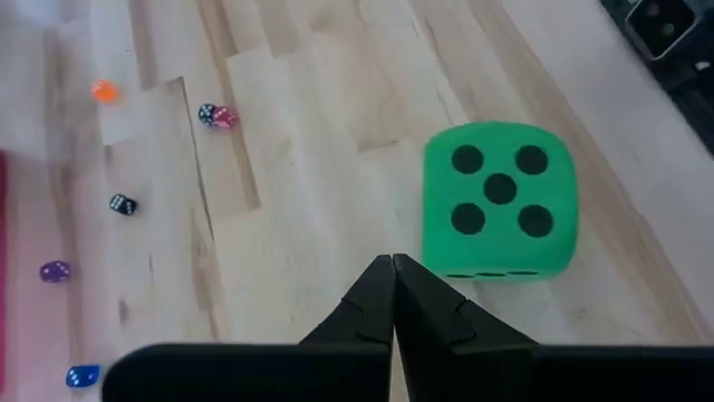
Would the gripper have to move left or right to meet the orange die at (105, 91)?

Left

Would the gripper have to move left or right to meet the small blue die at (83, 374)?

Left

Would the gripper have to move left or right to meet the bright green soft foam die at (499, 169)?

Right

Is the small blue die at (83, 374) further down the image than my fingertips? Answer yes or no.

Yes

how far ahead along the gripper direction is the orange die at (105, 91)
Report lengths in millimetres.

257 millimetres

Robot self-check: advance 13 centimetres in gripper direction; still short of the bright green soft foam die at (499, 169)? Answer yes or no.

No

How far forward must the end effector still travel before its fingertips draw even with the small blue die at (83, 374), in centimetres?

10.3 centimetres

